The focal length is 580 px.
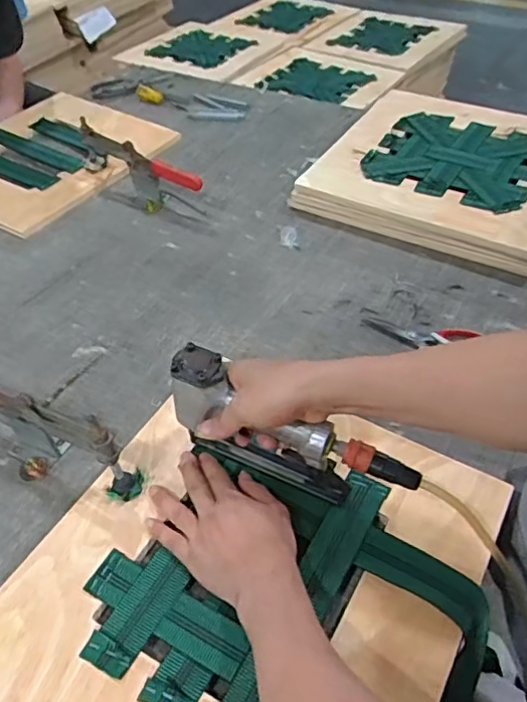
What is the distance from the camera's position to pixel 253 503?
22.64 inches

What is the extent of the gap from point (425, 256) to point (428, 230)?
42 millimetres

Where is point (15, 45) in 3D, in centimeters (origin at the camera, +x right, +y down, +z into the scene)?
(-46.2, -56.9, 108.7)

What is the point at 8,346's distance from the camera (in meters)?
0.82

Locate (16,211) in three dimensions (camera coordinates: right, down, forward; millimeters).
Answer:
(-450, -254, 1060)

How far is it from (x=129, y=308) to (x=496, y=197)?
1.944 ft

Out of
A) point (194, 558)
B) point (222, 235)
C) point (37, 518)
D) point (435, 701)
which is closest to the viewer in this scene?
point (435, 701)

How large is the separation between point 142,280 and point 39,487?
14.59 inches

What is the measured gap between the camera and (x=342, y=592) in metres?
0.55

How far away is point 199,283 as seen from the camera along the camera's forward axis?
35.56 inches

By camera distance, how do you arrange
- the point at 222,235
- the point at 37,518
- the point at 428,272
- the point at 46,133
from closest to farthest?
the point at 37,518 < the point at 428,272 < the point at 222,235 < the point at 46,133

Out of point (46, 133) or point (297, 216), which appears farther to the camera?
point (46, 133)

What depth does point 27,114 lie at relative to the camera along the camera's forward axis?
1.34 metres

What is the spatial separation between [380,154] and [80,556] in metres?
0.80

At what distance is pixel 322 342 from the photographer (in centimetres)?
79.2

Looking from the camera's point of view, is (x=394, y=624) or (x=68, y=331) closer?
(x=394, y=624)

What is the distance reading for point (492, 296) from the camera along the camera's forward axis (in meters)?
0.83

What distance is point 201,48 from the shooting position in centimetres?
193.3

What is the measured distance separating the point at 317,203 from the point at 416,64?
108.3cm

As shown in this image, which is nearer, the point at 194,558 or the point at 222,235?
the point at 194,558

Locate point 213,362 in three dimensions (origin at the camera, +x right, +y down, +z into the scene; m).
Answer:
(-0.049, 0.011, 0.570)

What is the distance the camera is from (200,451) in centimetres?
65.2

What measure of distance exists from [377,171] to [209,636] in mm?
761
